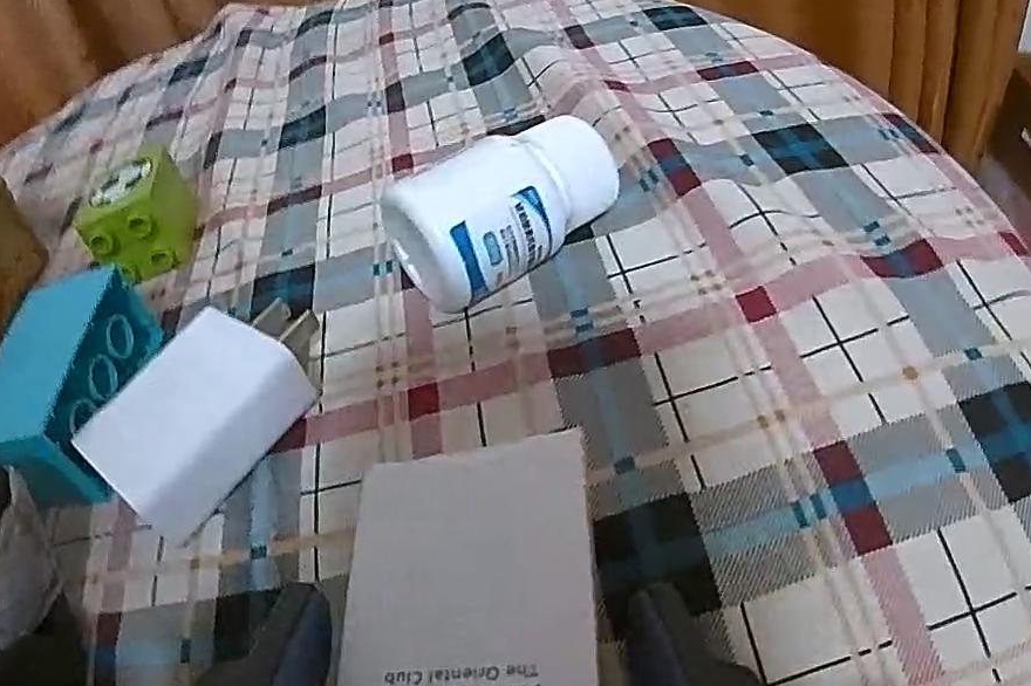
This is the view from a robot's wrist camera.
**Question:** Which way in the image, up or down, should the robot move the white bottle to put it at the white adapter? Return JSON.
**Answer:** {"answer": "down"}

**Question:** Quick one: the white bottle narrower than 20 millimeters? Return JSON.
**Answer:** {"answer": false}

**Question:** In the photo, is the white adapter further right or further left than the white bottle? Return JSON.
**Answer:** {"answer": "left"}

